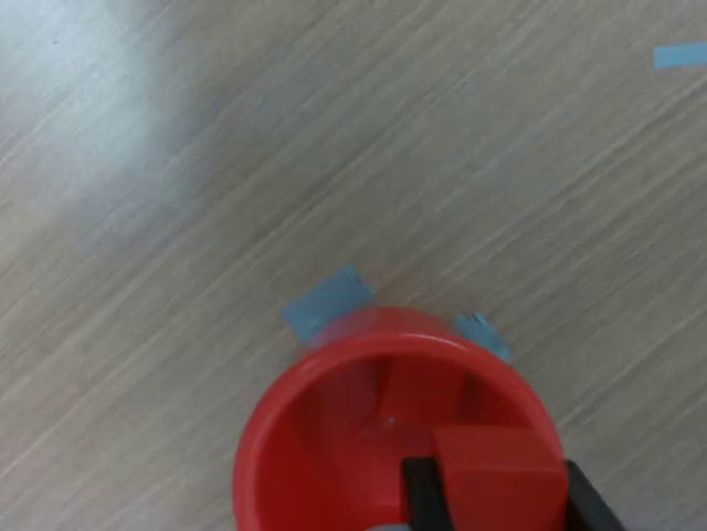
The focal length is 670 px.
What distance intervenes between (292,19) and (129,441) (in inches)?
6.81

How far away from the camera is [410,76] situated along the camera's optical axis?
248mm

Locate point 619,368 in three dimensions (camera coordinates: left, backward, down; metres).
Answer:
(-0.104, -0.266, 0.040)

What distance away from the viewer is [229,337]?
0.861 feet

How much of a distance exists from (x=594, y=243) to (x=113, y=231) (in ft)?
0.60

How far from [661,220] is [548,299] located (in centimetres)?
5.1

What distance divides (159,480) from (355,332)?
0.414 ft

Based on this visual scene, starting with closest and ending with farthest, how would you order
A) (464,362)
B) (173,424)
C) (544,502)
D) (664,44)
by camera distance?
1. (544,502)
2. (464,362)
3. (664,44)
4. (173,424)

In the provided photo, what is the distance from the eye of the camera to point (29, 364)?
0.864 ft

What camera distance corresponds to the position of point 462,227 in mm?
257

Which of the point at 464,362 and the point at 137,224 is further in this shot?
the point at 137,224

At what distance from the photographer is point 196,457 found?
27.0 centimetres

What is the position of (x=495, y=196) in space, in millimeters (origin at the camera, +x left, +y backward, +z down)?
(-54, -255, -27)

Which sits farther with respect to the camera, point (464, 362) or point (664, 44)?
point (664, 44)

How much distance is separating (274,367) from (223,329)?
25mm

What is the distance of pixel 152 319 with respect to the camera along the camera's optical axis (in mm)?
261

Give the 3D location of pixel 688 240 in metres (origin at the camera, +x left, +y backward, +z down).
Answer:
(-0.127, -0.258, -0.010)

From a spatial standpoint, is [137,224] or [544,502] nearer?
[544,502]

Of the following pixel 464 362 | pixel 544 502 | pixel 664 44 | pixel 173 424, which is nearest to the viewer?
pixel 544 502

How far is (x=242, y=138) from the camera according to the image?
25.1 centimetres

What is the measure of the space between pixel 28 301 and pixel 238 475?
121 millimetres

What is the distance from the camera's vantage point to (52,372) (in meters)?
0.26

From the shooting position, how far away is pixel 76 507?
0.895ft
